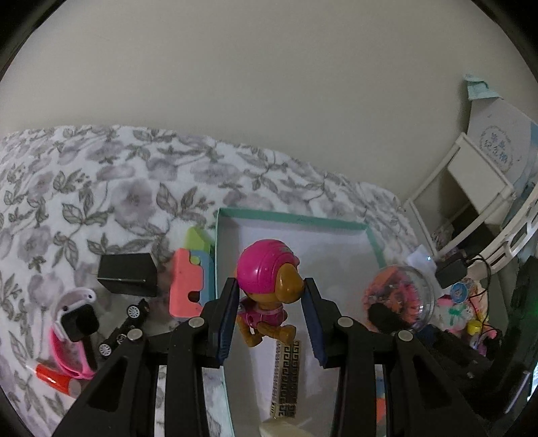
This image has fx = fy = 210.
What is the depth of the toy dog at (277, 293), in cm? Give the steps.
True span ≈ 3.1 cm
Edges: (245, 293), (302, 293)
Span in the image = 302 − 245 = 57 px
Depth = focal length × true span ÷ span in the image = 210 × 3.1 ÷ 57 = 11.4 cm
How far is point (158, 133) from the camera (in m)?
0.32
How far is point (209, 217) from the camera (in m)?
0.25
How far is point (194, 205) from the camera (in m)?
0.25
